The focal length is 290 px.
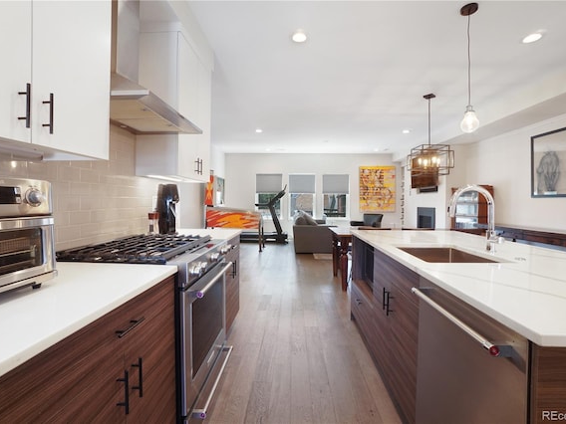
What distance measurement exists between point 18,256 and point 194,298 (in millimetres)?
708

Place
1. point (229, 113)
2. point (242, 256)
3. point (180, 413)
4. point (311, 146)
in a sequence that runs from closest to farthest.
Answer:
point (180, 413), point (229, 113), point (242, 256), point (311, 146)

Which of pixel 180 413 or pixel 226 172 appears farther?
pixel 226 172

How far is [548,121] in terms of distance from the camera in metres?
4.22

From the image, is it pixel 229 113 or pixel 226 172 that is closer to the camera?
pixel 229 113

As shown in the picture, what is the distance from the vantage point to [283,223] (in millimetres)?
9056

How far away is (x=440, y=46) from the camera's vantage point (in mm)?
2723

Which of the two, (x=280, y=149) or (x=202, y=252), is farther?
(x=280, y=149)

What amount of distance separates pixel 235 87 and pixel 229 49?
3.15ft

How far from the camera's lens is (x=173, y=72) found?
2.05m

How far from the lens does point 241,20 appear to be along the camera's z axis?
2.37 m

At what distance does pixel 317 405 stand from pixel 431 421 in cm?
73

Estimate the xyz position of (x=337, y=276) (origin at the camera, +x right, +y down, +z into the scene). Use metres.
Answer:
(0.86, 1.01, 4.51)

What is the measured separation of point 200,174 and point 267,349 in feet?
5.17

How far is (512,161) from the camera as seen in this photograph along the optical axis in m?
4.98

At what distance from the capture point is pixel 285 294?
3607 mm

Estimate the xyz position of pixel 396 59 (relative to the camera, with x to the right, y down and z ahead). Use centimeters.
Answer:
(118, -160, 298)

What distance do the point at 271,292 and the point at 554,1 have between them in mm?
3733

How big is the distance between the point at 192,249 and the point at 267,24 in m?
1.98

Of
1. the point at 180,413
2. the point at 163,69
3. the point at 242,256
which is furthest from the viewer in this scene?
the point at 242,256

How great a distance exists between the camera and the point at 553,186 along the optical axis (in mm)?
4103

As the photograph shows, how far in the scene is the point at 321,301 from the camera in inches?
133

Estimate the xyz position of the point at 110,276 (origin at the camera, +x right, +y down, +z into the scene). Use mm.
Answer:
(-655, 244, 1102)
